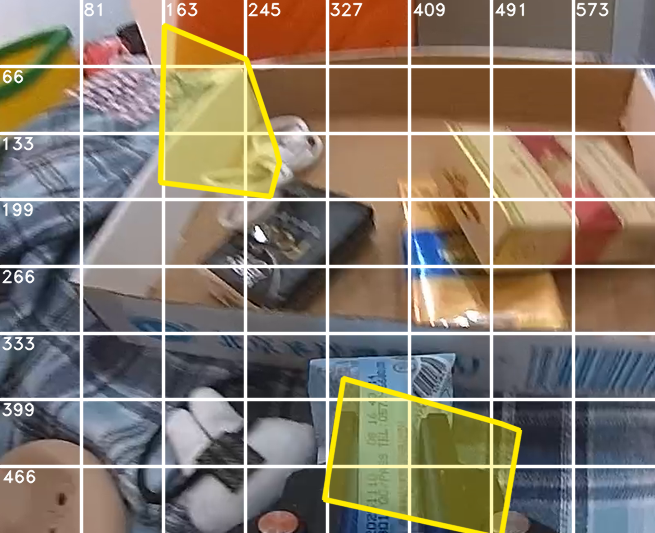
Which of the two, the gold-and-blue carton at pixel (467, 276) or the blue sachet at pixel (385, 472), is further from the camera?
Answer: The gold-and-blue carton.
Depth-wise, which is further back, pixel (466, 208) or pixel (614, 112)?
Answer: Pixel (614, 112).
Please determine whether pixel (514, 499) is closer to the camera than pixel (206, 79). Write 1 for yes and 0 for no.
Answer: 1
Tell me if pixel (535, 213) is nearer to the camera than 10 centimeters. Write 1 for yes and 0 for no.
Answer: 0
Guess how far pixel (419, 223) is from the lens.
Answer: 19.6 centimeters.
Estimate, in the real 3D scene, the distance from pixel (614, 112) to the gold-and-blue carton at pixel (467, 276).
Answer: 16.1 centimeters.
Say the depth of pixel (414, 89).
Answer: 27.9 centimeters.
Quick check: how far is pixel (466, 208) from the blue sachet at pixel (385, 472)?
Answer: 10.0 centimeters.
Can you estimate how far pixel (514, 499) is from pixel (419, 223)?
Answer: 11.0 centimeters.
